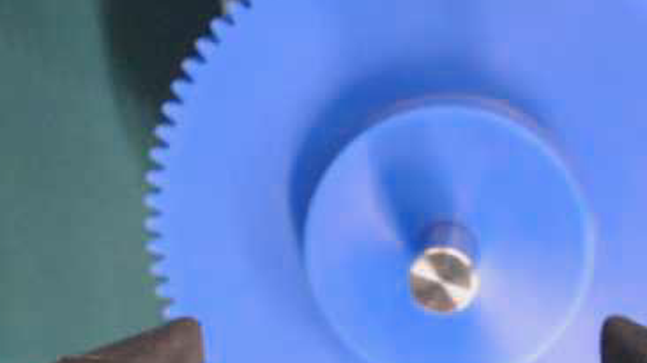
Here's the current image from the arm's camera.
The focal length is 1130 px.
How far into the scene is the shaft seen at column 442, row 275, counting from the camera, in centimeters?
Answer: The depth of the shaft seen at column 442, row 275 is 19.9 cm.
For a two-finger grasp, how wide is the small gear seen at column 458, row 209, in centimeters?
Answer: The estimated width of the small gear seen at column 458, row 209 is 5.7 cm.
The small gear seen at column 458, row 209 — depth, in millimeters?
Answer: Relative to the camera, the small gear seen at column 458, row 209 sits at a depth of 214 mm.
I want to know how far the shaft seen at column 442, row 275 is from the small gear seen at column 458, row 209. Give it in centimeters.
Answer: In the real scene, the shaft seen at column 442, row 275 and the small gear seen at column 458, row 209 are separated by 2.0 cm, point to point.
